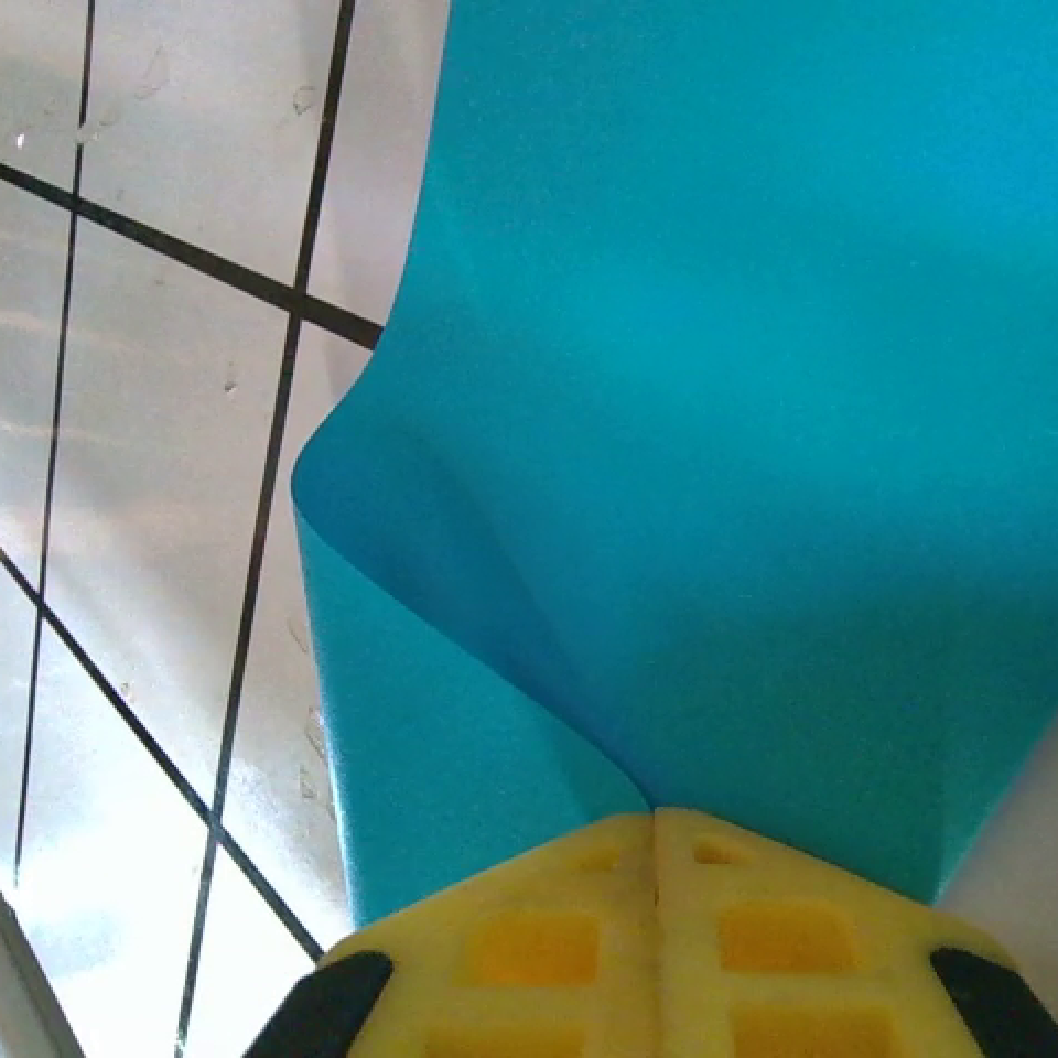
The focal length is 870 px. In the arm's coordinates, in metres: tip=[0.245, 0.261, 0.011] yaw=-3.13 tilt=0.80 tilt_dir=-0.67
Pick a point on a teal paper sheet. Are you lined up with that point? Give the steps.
Teal paper sheet: at (829, 340)
Going straight down, the gripper lands at: (660, 857)
Offset right in the picture ≈ 0.023 m
Offset up in the picture ≈ 0.052 m
Picture right, in the arm's axes = (cos(yaw), sin(yaw)) = (cos(-3.13), sin(-3.13)) = (-1.000, -0.012)
Picture up, in the arm's axes = (-sin(yaw), cos(yaw)) = (0.012, -1.000)
Move = offset right × picture right + offset up × picture up = 0.023 × (-1.000, -0.012) + 0.052 × (0.012, -1.000) = (-0.022, -0.052) m
Target = tip + move = (0.245, 0.261) + (-0.022, -0.052) = (0.223, 0.209) m
Length of the move = √((-0.022)² + (-0.052)²) = 0.056 m
Lined up (within 0.02 m)? 0.056 ≥ 0.02, so no
